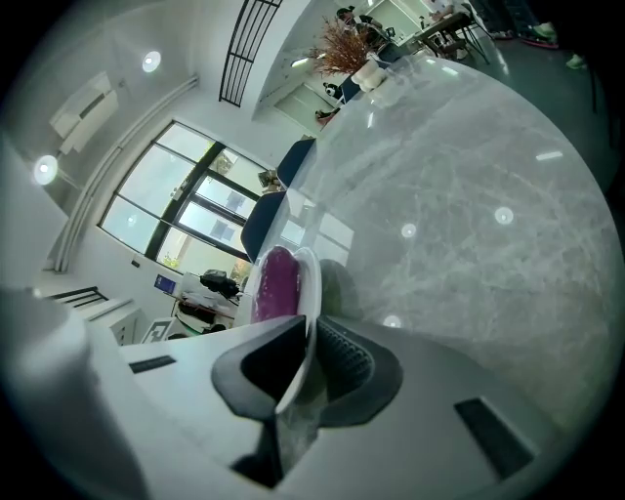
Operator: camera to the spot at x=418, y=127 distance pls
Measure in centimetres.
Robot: 12.0 cm
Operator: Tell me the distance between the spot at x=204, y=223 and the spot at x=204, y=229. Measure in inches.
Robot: 5.9 in
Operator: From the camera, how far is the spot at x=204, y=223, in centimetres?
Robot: 325.5 cm
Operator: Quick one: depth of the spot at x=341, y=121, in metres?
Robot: 0.444 m
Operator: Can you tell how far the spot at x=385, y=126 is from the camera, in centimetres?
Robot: 18.2 cm
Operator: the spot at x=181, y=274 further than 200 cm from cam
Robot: yes
